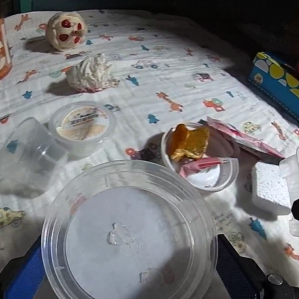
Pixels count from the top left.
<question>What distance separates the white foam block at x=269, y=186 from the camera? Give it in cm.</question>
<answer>Its depth is about 21.7 centimeters.</answer>
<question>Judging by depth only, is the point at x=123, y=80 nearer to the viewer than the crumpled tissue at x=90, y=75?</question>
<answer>no</answer>
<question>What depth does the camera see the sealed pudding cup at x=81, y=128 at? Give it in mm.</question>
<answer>The camera is 207 millimeters from the sealed pudding cup at x=81, y=128.</answer>
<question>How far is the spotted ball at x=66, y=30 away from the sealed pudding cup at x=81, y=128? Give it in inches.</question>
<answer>Around 10.5 inches.</answer>
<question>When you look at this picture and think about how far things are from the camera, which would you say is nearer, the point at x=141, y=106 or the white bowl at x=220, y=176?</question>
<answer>That would be the white bowl at x=220, y=176.</answer>
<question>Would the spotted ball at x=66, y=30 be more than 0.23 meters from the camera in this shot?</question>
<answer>yes</answer>
